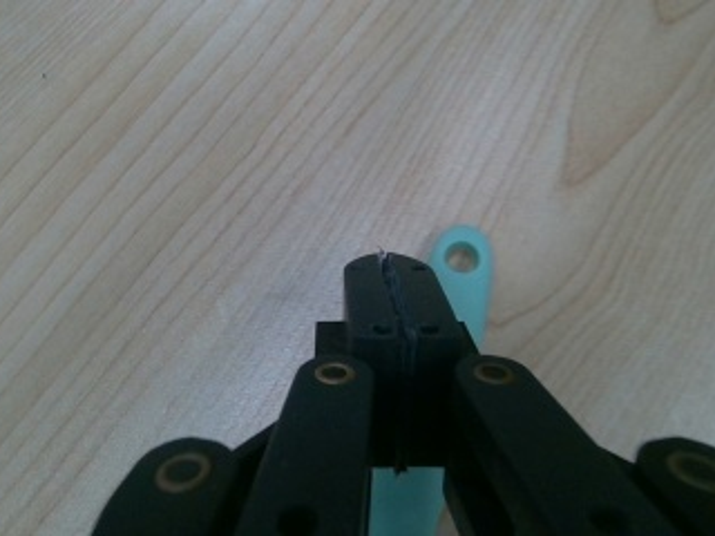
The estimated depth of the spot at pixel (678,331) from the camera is 11.3 centimeters.
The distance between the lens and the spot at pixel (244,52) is 14.1 centimeters.
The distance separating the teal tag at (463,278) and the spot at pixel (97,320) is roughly 9.3 centimeters.
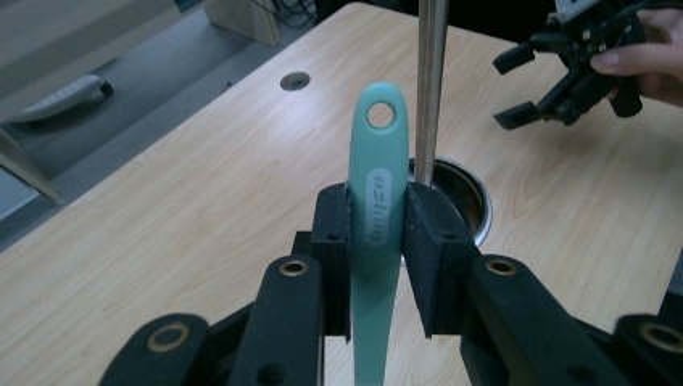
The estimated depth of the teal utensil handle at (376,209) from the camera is 10.5 centimeters.
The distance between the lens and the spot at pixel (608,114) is 42.3 centimeters.
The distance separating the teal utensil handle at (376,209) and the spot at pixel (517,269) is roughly 4.4 centimeters.
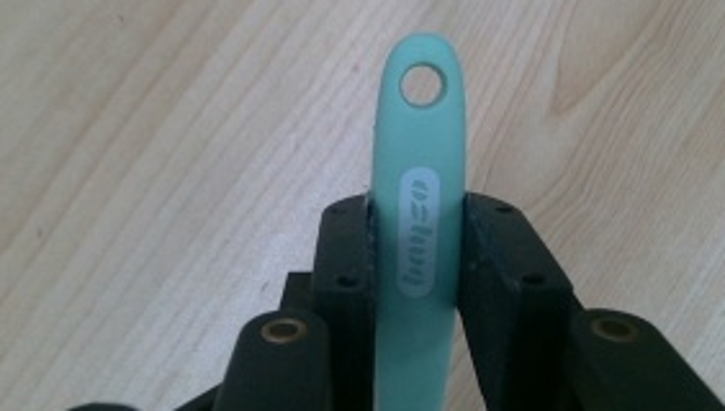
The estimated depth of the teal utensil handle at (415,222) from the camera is 10.4 centimeters.
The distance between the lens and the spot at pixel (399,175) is 10.2 centimeters.
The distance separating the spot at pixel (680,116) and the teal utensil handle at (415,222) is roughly 12.7 centimeters.
